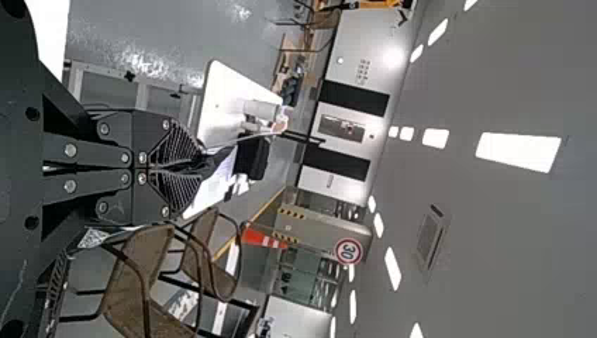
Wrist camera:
please estimate depth for the spot at pixel (159,240)
Give it in meters. Return JSON. -> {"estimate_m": 1.54}
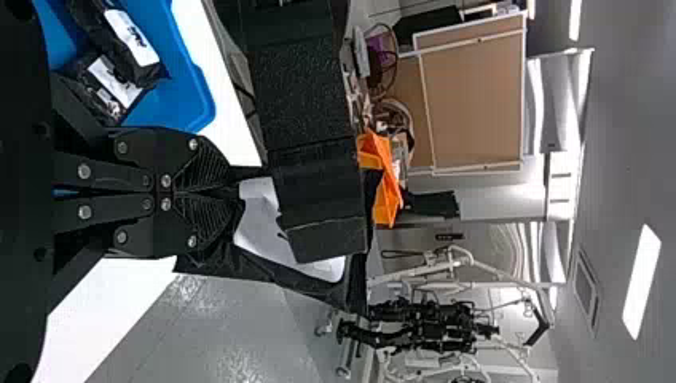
please estimate depth for the blue bin located at (192,96)
Give it in meters. Return JSON. -> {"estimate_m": 0.49}
